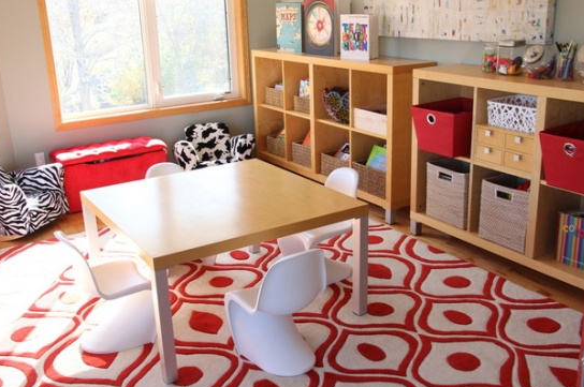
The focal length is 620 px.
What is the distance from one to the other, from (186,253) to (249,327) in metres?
0.48

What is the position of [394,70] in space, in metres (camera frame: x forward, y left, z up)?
(3.80, -0.62, 0.75)

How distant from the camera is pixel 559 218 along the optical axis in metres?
3.13

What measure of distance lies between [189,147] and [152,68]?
753 millimetres

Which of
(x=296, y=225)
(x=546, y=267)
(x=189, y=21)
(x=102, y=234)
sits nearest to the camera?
(x=296, y=225)

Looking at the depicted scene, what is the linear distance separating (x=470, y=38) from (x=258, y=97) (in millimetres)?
2155

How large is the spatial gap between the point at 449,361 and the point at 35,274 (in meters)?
2.35

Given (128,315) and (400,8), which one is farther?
(400,8)

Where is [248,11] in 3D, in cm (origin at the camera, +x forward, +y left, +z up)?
(544, 38, 160)

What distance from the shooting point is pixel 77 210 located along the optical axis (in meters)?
4.63

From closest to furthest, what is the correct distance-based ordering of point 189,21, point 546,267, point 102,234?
point 546,267 → point 102,234 → point 189,21

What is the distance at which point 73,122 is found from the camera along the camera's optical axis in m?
4.85

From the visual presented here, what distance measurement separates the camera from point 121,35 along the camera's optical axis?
16.5ft

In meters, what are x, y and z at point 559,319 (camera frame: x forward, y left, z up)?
(2.89, -1.23, -0.58)

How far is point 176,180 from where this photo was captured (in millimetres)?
3292

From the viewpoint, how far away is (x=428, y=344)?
2.74 meters

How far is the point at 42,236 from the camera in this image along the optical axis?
13.7 feet

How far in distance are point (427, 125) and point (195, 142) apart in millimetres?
2345

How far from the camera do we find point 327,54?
4591 millimetres

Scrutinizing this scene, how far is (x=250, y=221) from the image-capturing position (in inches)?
105

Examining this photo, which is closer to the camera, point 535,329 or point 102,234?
point 535,329

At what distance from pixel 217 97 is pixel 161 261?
3370 mm
